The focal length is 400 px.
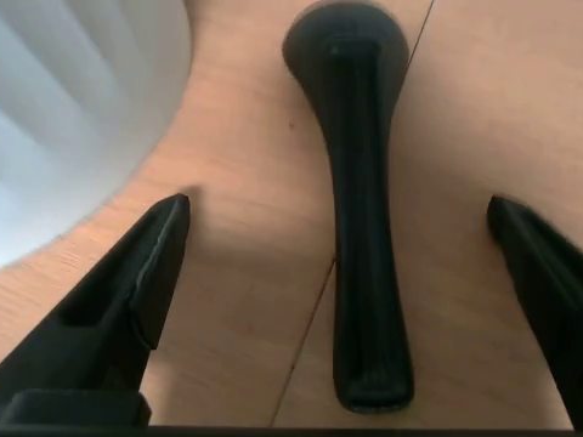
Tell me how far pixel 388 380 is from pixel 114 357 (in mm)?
70

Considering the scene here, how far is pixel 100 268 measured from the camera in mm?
91

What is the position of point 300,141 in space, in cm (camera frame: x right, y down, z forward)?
(0.4, -2.7, 14.1)

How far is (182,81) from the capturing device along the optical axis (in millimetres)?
148

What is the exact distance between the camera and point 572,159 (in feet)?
0.433

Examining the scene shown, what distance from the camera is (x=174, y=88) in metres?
0.144

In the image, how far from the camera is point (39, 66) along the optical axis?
3.96 inches

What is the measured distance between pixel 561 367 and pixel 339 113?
9.2cm

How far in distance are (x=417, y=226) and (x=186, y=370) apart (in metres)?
0.086

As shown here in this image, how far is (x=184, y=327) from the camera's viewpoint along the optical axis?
0.126 meters

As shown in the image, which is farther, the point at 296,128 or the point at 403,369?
the point at 296,128

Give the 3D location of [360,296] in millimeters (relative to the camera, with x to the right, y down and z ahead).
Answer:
(20, 23, 114)

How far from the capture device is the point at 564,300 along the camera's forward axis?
0.270ft

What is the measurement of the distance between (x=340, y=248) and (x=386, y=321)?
25 millimetres

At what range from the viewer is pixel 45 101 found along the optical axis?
0.353 ft

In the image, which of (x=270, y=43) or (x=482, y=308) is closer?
(x=482, y=308)
